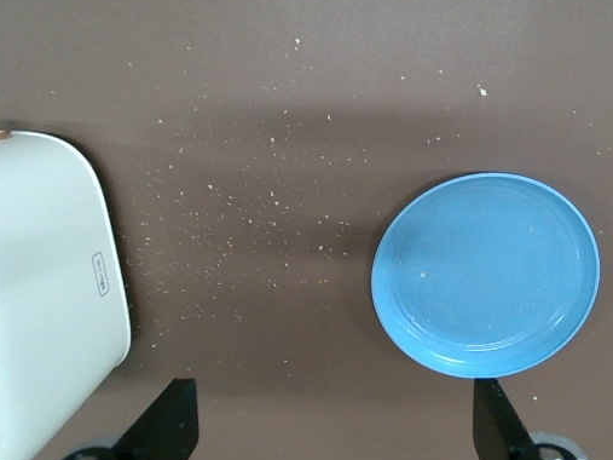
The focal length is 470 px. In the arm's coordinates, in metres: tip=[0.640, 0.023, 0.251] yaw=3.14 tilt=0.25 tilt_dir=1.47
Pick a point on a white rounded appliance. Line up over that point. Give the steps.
White rounded appliance: pixel (36, 280)
Spot straight below the gripper: (360, 184)
Offset right in the image ≈ -0.219 m
Offset up in the image ≈ -0.031 m
Image right, in the arm's axes = (cos(yaw), sin(yaw)) = (cos(3.14), sin(3.14)) = (-1.000, 0.002)
Image up, in the arm's axes = (-sin(yaw), cos(yaw)) = (-0.002, -1.000)
Move = offset right * image right + offset up * image up = -0.219 * (-1.000, 0.002) + (-0.031) * (-0.002, -1.000) = (0.219, 0.031) m
Target = tip + move = (0.640, 0.023) + (0.219, 0.031) = (0.859, 0.054) m
Length of the move = sqrt(0.219^2 + 0.031^2) = 0.221 m
Lined up before moving (within 0.02 m)? 0.221 >= 0.02, so no
